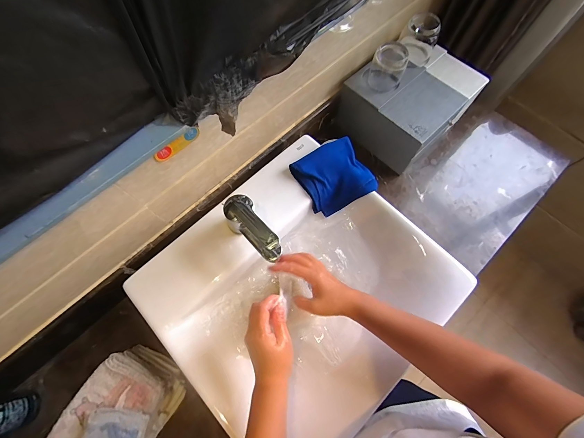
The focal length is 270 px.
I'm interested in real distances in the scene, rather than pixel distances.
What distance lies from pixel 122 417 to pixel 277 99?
604mm

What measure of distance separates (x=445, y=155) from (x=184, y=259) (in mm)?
683

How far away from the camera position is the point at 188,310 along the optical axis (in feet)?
1.550

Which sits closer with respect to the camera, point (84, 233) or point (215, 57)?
point (215, 57)

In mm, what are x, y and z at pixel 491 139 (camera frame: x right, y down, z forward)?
(525, -210, 724)

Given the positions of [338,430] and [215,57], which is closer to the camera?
[215,57]

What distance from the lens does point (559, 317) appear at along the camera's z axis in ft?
4.363

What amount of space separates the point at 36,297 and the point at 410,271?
24.59 inches

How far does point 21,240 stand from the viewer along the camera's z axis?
0.311 metres

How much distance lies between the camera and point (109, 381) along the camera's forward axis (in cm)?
46.6

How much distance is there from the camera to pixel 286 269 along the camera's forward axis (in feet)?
1.449

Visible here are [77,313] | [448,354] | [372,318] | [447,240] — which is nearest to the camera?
[448,354]

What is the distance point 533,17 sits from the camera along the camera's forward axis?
68.5 centimetres

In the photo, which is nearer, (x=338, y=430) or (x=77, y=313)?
(x=338, y=430)

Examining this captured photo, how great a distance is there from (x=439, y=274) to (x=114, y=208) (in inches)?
21.83

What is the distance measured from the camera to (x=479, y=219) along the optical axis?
65.7cm

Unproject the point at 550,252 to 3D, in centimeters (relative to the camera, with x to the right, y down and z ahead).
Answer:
(111.6, 14.3, 118.9)

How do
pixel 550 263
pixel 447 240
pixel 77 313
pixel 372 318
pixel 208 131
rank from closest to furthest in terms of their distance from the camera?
1. pixel 372 318
2. pixel 208 131
3. pixel 77 313
4. pixel 447 240
5. pixel 550 263

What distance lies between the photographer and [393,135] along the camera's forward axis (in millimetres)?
624

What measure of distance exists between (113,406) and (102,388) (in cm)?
3.6

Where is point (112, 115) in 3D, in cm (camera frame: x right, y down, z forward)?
(-19.9, -11.5, 30.6)

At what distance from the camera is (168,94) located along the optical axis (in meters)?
0.320

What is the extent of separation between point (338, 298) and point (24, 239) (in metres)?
0.398
